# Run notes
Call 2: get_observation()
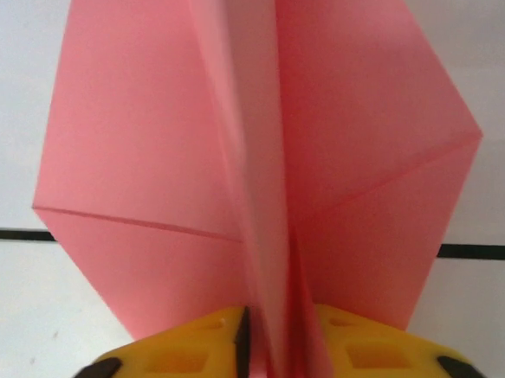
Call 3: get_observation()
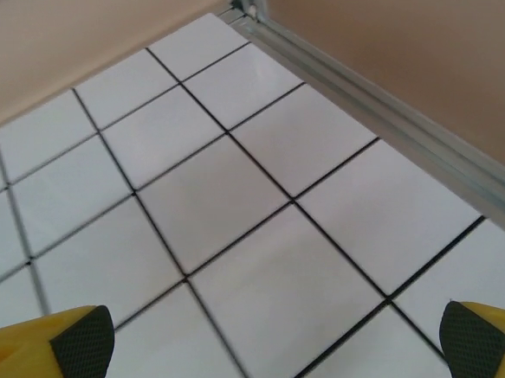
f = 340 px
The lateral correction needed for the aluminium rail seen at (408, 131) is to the right.
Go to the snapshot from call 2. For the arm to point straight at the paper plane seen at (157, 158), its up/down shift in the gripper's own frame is 3.9 cm up.
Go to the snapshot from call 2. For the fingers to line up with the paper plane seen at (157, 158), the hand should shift 3.4 cm to the left.
